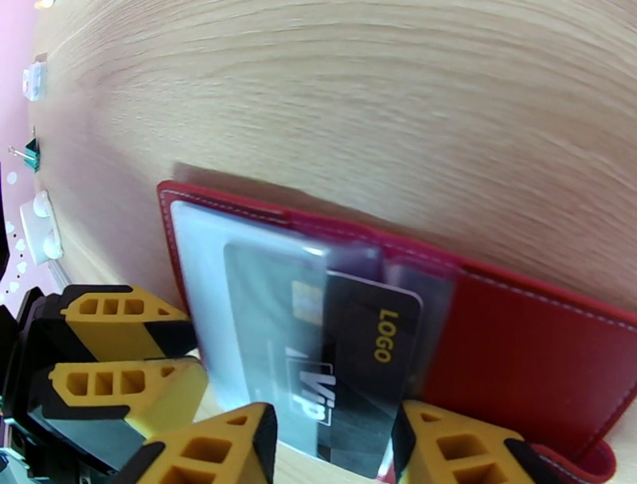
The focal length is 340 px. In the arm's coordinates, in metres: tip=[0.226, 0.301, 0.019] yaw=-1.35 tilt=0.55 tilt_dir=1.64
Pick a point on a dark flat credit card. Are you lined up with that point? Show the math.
Dark flat credit card: at (358, 350)
Going straight down, the gripper lands at: (344, 408)
Offset right in the image ≈ 0.004 m
Offset up in the image ≈ 0.025 m
Image right, in the arm's axes = (cos(yaw), sin(yaw)) = (cos(-1.35), sin(-1.35)) = (0.219, -0.976)
Image up, in the arm's axes = (-sin(yaw), cos(yaw)) = (0.976, 0.219)
Move = offset right · image right + offset up · image up = 0.004 · (0.219, -0.976) + 0.025 · (0.976, 0.219) = (0.025, 0.002) m
Goal = tip + move = (0.226, 0.301) + (0.025, 0.002) = (0.251, 0.303) m
Distance to move = √(0.025² + 0.002²) = 0.025 m
Lined up (within 0.02 m)? 0.025 ≥ 0.02, so no
